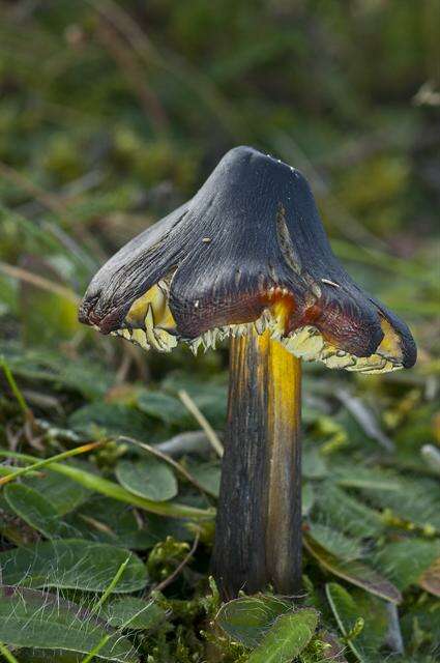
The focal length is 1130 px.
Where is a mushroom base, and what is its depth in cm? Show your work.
Pixel: (260, 472)
Edge pixels: (256, 591), (266, 332)
Size in pixels = sqrt((266 - 256)^2 + (591 - 332)^2) = 259 px
True size: about 3.7 cm
Distance from the camera = focal length * true size / size in pixels = 1130 * 3.7 / 259 = 16.1 cm
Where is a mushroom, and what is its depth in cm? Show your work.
Pixel: (268, 327)
Edge pixels: (228, 153), (284, 592)
Size in pixels = sqrt((284 - 228)^2 + (592 - 153)^2) = 443 px
True size: about 6.0 cm
Distance from the camera = focal length * true size / size in pixels = 1130 * 6.0 / 443 = 15.3 cm
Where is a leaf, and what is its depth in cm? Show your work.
Pixel: (354, 572)
Edge pixels: (303, 542), (401, 599)
Size in pixels = sqrt((401 - 303)^2 + (599 - 542)^2) = 113 px
True size: about 1.7 cm
Distance from the camera = focal length * true size / size in pixels = 1130 * 1.7 / 113 = 17.0 cm
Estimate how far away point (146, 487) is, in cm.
17.0
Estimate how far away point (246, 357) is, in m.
0.162
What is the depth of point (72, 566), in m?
0.157
